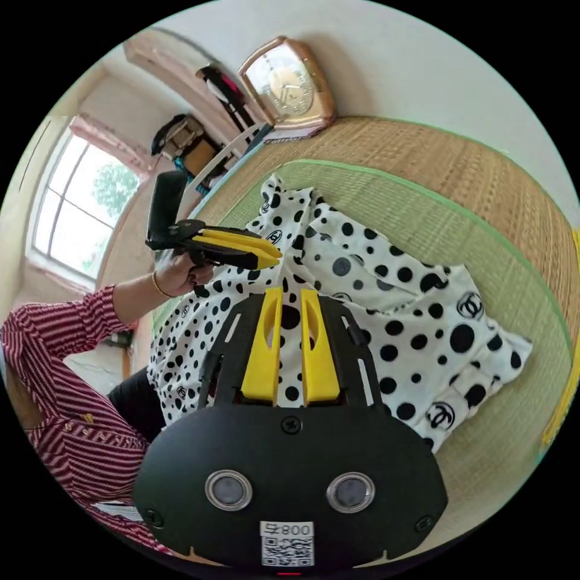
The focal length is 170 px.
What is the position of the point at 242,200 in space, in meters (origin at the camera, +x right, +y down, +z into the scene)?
(-0.105, -0.222, 0.344)

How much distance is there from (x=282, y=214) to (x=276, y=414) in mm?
250

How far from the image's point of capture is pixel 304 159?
27.6 centimetres

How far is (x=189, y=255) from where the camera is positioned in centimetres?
17.1

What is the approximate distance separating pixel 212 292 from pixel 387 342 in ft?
0.88

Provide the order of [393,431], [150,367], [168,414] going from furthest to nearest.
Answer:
[150,367] → [168,414] → [393,431]

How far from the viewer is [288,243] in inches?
8.64

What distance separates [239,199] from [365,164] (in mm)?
283

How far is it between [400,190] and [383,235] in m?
0.08

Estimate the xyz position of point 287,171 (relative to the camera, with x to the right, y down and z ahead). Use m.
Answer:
(0.000, -0.257, 0.290)

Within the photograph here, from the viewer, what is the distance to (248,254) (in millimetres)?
165

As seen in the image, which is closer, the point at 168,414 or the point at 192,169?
the point at 168,414

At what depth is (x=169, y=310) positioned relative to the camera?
1.139 ft

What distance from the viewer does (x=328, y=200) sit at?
0.21 meters

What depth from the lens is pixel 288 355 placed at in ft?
0.57

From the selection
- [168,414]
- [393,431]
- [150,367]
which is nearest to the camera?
[393,431]

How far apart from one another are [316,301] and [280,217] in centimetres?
18.4

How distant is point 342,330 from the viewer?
0.279 feet

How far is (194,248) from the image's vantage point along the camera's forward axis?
0.16 metres

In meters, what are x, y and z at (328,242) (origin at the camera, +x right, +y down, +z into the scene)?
(0.048, -0.063, 0.188)

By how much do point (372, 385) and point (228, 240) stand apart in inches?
7.23

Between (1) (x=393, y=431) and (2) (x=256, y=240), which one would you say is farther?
(2) (x=256, y=240)

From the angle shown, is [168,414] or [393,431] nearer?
[393,431]
